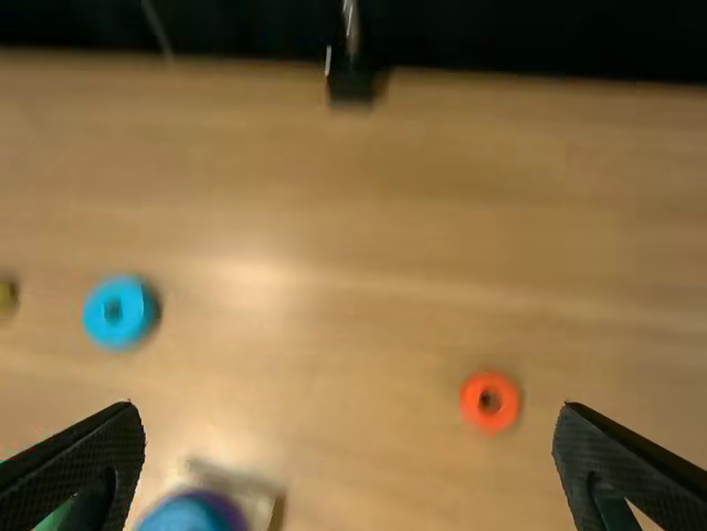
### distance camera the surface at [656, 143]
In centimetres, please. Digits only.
39.4

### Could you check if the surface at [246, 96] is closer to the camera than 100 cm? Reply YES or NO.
YES

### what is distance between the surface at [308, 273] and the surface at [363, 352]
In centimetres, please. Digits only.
8.6

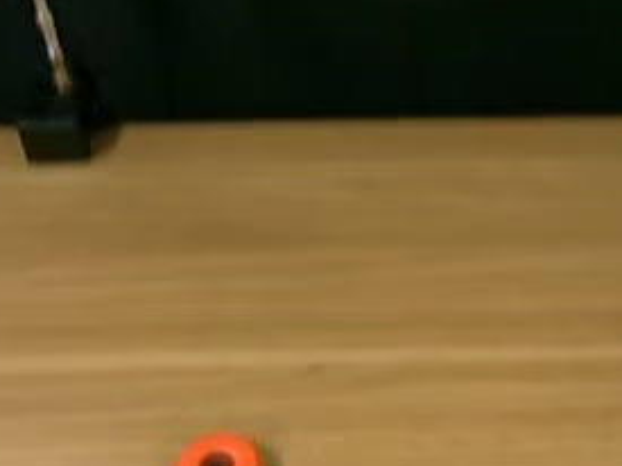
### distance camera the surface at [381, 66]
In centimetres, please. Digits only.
75.5

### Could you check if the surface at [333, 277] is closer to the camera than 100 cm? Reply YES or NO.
YES

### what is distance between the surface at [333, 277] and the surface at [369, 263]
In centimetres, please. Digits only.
2.5

